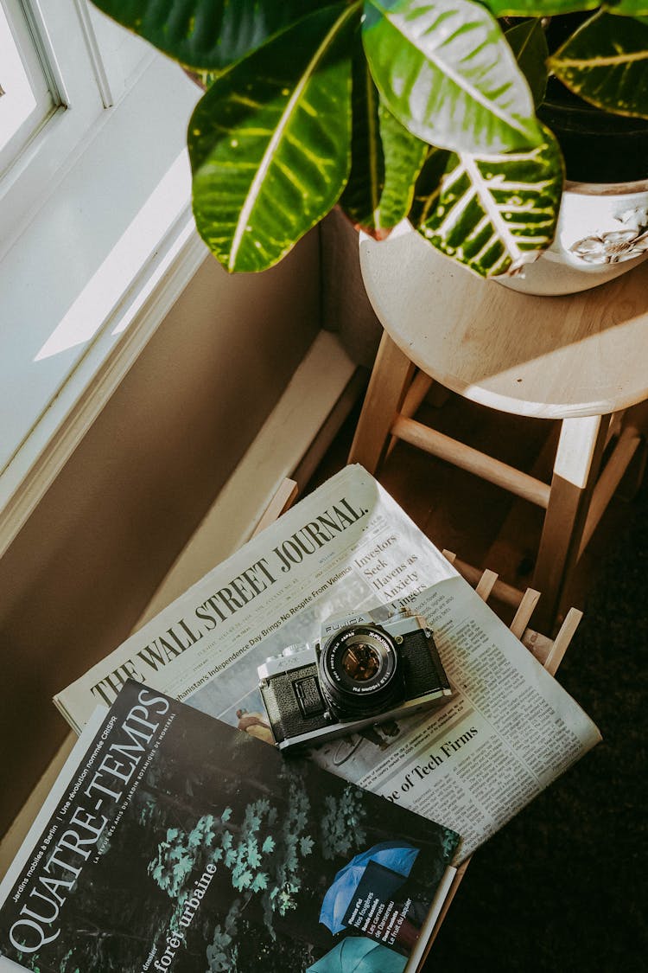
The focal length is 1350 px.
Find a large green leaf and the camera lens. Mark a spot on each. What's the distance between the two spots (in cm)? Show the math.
Large green leaf: at (274, 142), depth: about 80.1 cm
Camera lens: at (360, 671), depth: about 101.4 cm
Difference in the image plane: about 34.9 cm
Depth difference = 101.4 - 80.1 = 21.3 cm
Straight-line distance = sqrt(difference in the image plane^2 + depth difference^2) = sqrt(34.9^2 + 21.3^2) = 40.9 cm
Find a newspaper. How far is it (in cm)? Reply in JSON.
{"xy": [346, 579], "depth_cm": 109.2}
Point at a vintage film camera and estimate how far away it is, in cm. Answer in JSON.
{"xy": [352, 679], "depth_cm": 100.0}
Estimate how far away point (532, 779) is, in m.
1.03
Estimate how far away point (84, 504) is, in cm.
121.2
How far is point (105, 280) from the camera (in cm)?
112.3
